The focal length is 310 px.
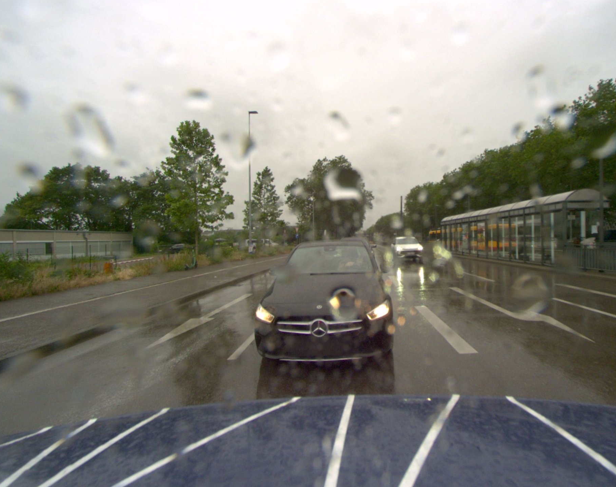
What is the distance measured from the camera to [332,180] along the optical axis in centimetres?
5900

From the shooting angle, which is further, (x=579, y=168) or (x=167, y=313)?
(x=579, y=168)

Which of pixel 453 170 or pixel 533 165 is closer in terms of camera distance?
pixel 533 165

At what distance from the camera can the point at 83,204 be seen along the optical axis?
63749 millimetres

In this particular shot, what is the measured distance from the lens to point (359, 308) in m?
3.75

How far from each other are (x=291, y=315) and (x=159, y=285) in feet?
32.8

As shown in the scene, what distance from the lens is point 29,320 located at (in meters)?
7.38

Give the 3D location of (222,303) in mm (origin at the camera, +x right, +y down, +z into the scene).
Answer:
(-2279, 1664, 9162)

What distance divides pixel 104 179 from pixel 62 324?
66.5 m

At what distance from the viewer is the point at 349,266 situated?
556 centimetres

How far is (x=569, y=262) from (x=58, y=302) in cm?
1656

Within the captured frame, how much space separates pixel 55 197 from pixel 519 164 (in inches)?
2958

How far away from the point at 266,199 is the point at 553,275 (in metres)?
26.2

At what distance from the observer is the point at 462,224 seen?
21.5 meters

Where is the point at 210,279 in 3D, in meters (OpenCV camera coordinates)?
(-3.89, 1.49, 13.69)

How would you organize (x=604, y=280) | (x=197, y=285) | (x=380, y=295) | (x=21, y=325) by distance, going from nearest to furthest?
(x=380, y=295) → (x=21, y=325) → (x=604, y=280) → (x=197, y=285)

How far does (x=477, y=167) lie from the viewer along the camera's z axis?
175ft

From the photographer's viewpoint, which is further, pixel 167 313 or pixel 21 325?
pixel 167 313

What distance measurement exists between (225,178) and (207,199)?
2269 millimetres

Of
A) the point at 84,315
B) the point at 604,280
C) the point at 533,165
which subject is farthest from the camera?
the point at 533,165

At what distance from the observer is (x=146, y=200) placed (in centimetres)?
6102

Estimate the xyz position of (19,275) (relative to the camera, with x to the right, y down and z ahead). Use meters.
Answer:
(-9.38, 1.04, 11.85)

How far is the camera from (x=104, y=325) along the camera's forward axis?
6862mm
